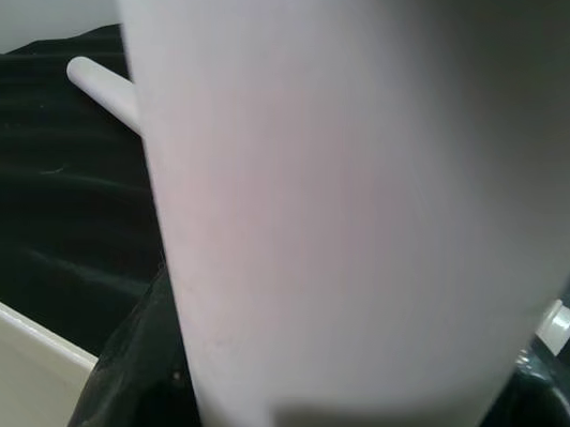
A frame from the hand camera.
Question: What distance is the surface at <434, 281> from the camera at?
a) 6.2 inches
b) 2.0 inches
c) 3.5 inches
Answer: b)

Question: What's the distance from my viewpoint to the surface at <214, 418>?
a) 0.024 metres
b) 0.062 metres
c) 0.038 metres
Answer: b)

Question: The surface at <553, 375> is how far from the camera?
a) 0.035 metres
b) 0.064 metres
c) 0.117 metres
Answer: b)

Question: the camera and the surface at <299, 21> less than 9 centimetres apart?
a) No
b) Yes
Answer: b)

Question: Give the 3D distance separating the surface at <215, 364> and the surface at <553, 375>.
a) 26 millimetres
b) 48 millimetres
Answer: b)

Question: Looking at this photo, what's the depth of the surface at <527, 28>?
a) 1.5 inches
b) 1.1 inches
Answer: a)

